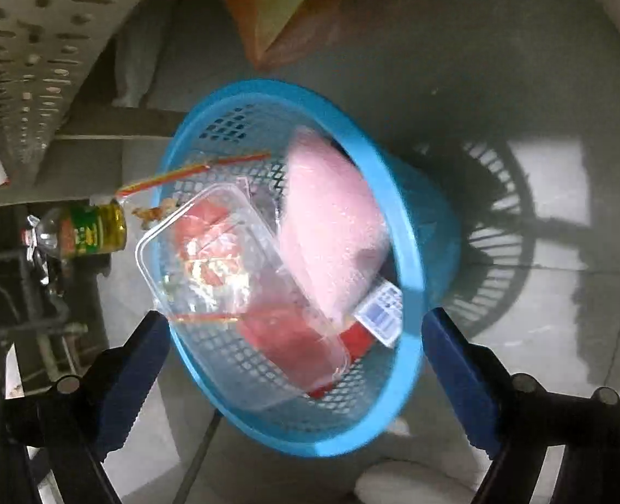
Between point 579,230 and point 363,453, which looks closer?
point 579,230

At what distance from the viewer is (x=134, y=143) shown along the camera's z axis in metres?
0.797

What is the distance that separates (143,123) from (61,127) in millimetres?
112

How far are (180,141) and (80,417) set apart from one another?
232 millimetres

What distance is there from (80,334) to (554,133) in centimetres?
179.0

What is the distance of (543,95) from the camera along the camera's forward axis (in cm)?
20.9

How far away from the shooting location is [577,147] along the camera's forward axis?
20.2 cm

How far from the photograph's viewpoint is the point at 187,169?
25.3 cm

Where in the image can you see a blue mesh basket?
(315, 448)

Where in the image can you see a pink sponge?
(332, 232)

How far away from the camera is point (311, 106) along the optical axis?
0.149 meters

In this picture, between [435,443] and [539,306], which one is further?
[435,443]

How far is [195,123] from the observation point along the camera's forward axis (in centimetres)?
22.1

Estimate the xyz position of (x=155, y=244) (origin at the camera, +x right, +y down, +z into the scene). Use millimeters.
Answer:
(-139, -5, 278)

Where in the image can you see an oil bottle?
(91,227)

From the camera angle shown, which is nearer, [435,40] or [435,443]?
[435,40]

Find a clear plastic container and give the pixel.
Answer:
[223,270]

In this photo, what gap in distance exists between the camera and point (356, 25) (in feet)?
0.999

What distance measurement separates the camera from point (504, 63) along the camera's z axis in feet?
0.729

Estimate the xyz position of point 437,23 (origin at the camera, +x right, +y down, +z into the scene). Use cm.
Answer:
(12.6, -21.7, 25.1)

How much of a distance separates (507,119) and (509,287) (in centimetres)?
15.0
